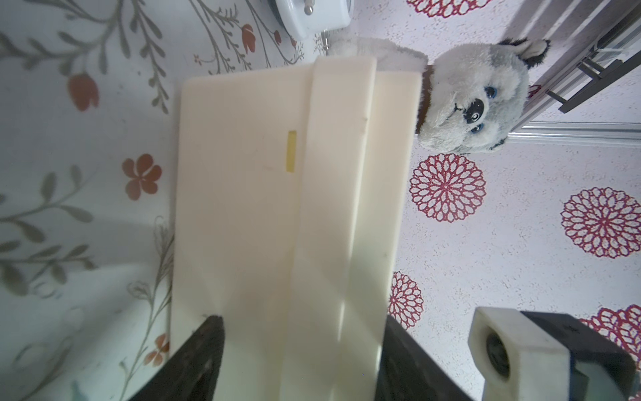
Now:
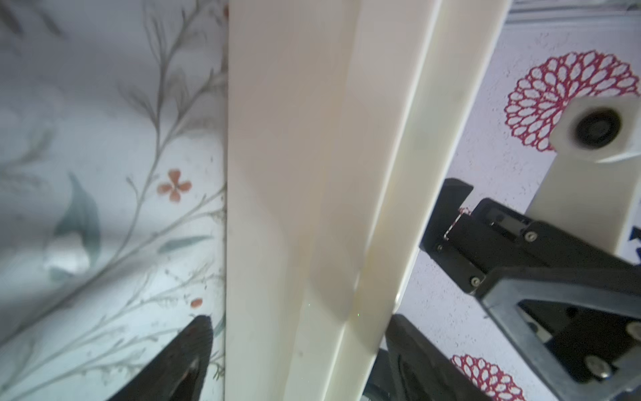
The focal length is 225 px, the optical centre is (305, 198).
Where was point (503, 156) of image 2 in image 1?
[414, 226]
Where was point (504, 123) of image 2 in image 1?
[410, 200]
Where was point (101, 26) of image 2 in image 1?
[114, 245]
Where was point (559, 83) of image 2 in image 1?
[437, 173]
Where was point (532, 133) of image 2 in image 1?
[429, 208]
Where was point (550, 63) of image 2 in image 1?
[429, 160]
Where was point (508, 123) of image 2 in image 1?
[412, 200]
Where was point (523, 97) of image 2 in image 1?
[418, 182]
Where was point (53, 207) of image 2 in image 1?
out of view
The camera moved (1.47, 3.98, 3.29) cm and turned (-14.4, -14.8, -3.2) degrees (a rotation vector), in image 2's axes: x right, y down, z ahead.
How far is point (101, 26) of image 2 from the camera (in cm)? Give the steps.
In image 1: (114, 245)
Lens distortion: small, but non-square pixels can throw off triangulation
Depth by eye ≈ 6.9 cm
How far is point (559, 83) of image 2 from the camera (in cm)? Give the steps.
In image 1: (437, 173)
Lens distortion: small, but non-square pixels can throw off triangulation
Depth by eye ≈ 50.1 cm
